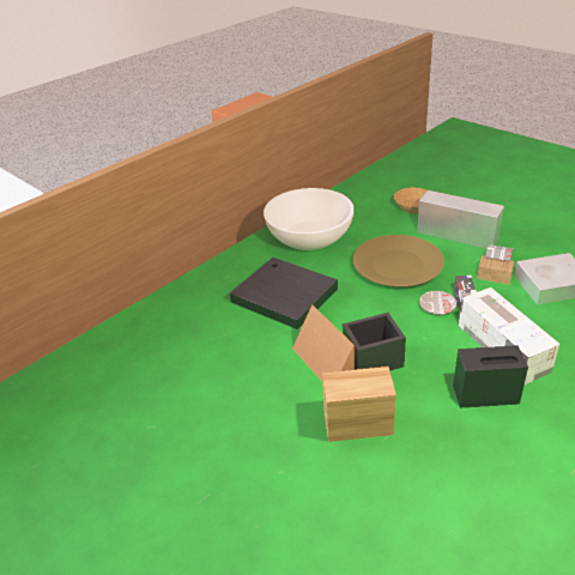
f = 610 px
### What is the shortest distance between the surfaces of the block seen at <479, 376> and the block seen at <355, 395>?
~0.103 metres

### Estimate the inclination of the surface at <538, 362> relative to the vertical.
~0°

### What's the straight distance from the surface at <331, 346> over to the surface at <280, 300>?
~0.173 metres

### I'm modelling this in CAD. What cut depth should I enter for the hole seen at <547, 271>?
~0.023 metres

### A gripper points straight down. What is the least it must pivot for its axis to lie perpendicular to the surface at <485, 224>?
~90°

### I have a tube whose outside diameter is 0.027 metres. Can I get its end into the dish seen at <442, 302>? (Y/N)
Y

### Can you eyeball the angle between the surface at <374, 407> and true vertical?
~0°

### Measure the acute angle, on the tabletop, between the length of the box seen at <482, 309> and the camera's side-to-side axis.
~66°

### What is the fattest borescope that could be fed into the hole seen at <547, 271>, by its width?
~0.041 metres

